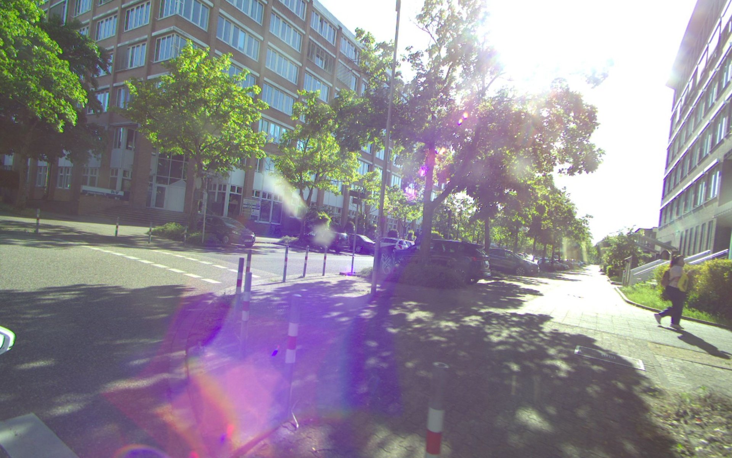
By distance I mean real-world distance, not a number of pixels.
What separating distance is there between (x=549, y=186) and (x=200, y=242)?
15236 millimetres

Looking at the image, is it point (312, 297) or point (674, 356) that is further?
point (312, 297)

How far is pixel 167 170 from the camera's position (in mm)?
37864

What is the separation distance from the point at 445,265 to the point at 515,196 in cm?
656

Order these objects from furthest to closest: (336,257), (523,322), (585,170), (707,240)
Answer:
(707,240)
(336,257)
(585,170)
(523,322)

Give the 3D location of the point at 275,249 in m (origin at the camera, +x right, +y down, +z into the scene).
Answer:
(-5.64, 0.58, 23.02)

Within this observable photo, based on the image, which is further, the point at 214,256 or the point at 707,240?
the point at 707,240

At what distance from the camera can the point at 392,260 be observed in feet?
29.4

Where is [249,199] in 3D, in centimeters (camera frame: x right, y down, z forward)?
(-1068, -346, 3404)

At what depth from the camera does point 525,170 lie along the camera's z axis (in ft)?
35.2

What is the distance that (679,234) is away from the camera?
3329 cm

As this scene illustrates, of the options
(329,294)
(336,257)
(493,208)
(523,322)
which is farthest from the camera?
(336,257)

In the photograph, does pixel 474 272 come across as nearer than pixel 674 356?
No

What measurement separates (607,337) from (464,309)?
2544 mm

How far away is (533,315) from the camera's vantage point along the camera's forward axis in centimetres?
806

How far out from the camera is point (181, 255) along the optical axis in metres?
12.7

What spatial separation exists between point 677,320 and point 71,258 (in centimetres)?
1423

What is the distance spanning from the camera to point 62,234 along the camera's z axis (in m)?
14.7

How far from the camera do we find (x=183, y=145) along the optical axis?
732 inches

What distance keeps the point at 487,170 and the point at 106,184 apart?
33191mm

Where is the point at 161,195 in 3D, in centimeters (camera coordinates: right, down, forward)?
(-2379, -489, 4334)

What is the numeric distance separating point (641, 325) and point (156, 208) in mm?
37532

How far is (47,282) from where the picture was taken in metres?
6.41
